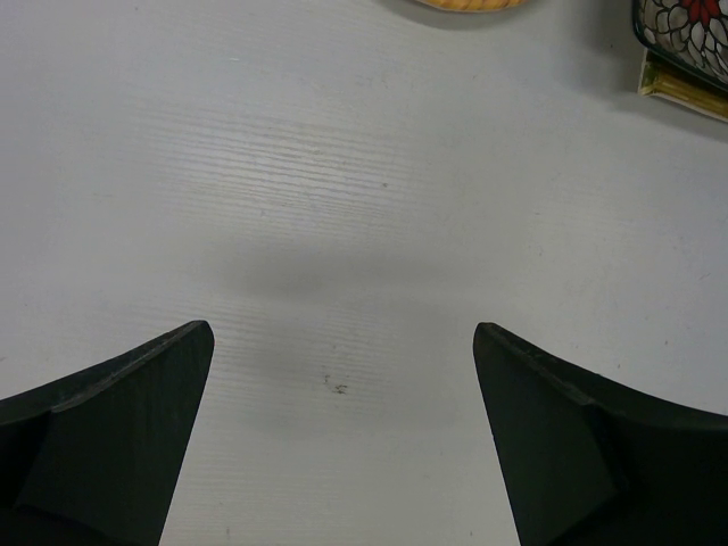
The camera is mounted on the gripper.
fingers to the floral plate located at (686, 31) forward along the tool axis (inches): 7.0
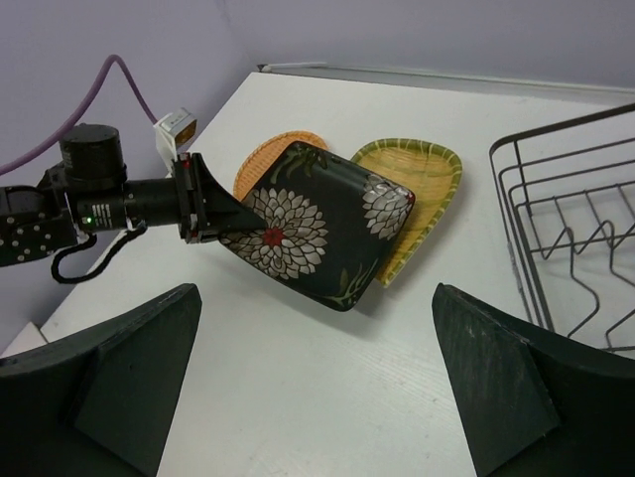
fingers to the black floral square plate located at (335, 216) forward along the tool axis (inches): 10.3
